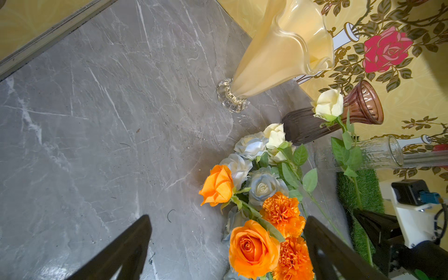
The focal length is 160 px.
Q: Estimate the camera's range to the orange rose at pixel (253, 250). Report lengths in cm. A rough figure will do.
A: About 22 cm.
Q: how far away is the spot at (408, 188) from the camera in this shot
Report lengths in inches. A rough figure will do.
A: Close to 10 in.
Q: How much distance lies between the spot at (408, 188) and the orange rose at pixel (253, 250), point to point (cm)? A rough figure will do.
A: Around 26 cm.
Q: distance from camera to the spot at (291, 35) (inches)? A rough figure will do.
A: Estimated at 8 in.
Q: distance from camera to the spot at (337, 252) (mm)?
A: It's 67 mm away.
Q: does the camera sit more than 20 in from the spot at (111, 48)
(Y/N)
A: N
